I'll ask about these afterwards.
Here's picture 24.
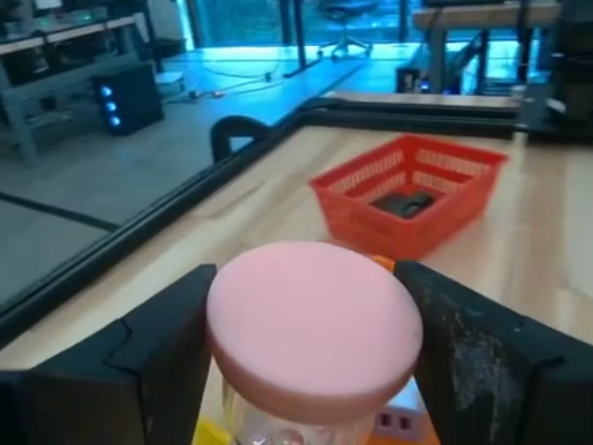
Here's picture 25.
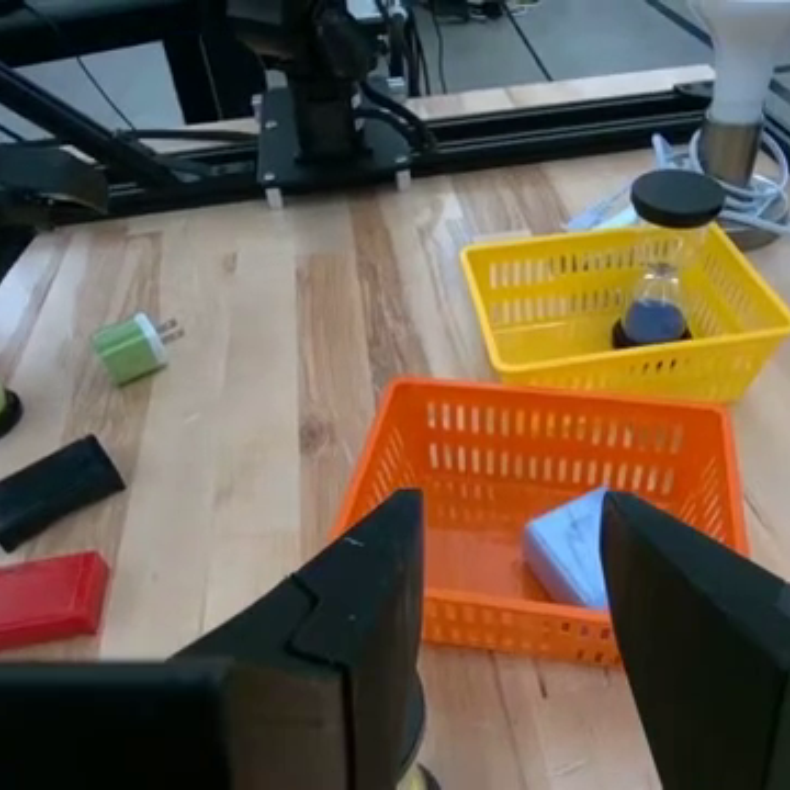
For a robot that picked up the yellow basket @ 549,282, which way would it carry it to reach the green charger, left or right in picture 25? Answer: Left
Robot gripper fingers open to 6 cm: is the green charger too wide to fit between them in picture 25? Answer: No
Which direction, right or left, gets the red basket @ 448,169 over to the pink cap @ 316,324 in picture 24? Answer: Left
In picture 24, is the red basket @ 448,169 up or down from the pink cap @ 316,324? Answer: Up
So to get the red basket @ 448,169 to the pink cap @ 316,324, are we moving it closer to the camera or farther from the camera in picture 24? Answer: Closer
